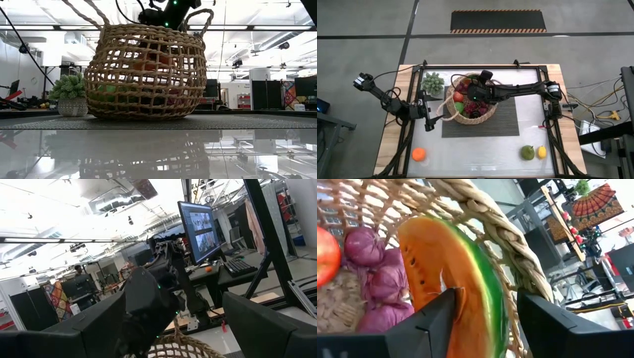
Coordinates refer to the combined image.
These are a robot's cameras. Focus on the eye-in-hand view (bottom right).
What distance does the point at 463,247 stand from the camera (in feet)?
0.34

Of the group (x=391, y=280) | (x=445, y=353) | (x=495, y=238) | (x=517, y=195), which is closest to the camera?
(x=445, y=353)

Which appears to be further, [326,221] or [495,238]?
[326,221]

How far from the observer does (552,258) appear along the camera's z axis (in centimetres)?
223.5

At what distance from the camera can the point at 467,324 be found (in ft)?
0.32

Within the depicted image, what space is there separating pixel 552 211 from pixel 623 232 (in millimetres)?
1034

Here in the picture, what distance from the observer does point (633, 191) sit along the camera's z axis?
229.7 centimetres

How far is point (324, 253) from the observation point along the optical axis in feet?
0.55

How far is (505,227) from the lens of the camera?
0.10 metres

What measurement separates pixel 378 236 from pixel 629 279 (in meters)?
2.92

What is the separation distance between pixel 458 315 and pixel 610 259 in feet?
9.40

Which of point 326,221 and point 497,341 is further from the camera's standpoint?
point 326,221

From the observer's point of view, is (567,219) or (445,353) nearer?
(445,353)

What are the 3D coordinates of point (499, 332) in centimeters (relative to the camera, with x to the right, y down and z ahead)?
(1.4, 3.8, 9.9)

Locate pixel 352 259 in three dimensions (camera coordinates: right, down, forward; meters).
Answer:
(-0.150, -0.012, 0.201)

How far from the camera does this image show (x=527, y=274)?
10.2 cm

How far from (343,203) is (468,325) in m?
0.20

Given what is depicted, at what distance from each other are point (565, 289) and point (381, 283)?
3.55 m

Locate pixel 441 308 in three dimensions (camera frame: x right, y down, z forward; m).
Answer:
(-0.015, 0.018, 0.075)

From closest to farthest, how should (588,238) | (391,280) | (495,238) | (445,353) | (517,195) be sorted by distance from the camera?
(445,353), (495,238), (391,280), (588,238), (517,195)

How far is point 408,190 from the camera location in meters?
0.13

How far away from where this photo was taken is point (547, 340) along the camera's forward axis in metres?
0.07

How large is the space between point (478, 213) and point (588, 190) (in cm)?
294.4
